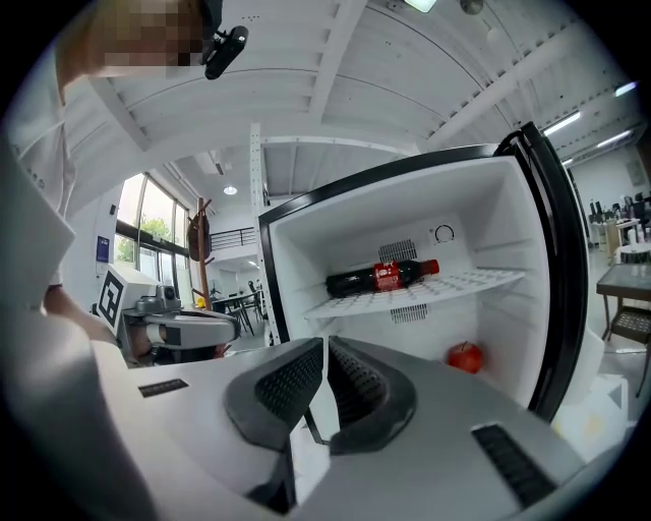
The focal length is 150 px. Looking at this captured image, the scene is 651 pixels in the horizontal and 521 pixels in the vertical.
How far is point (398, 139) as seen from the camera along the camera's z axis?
1.660 metres

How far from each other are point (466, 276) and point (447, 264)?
6.4 cm

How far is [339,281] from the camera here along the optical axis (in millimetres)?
342

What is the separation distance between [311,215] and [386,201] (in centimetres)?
11.1

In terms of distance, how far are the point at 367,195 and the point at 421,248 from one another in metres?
0.227

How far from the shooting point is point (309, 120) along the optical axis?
1.317 m

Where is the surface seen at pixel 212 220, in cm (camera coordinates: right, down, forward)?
(-481.8, -171.1, 550.8)

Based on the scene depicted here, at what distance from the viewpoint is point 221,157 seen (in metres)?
3.336

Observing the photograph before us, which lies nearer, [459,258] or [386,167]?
[386,167]

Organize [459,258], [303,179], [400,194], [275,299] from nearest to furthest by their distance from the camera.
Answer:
1. [400,194]
2. [275,299]
3. [459,258]
4. [303,179]

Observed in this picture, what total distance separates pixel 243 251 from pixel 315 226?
6.595 metres

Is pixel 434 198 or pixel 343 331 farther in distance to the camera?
pixel 343 331

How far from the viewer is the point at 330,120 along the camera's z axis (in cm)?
137.3

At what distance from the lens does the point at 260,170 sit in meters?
0.603

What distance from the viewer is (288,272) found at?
23.9 cm

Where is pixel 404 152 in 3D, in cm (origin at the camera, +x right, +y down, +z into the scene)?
(55.7, -77.7, 89.4)

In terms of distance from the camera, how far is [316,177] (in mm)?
1074
